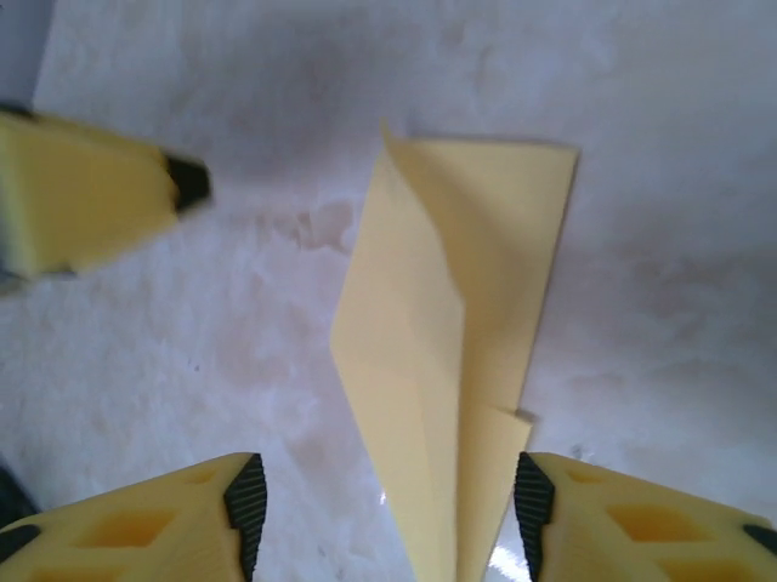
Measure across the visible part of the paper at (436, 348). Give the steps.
Real span ≈ 17.2 cm
Edge pixels: (404, 540), (471, 142)
Span in the image = √((471 − 404)² + (540 − 142)²) = 404 px
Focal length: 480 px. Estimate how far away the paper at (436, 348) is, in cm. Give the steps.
Depth = focal length × real span / span in the image = 480 × 17.2 / 404 = 20.4 cm
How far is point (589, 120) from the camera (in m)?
0.18
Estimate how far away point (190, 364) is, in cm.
30.4
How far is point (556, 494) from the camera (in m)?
0.07
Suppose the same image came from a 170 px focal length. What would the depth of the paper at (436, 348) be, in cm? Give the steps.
Depth = focal length × real span / span in the image = 170 × 17.2 / 404 = 7.2 cm
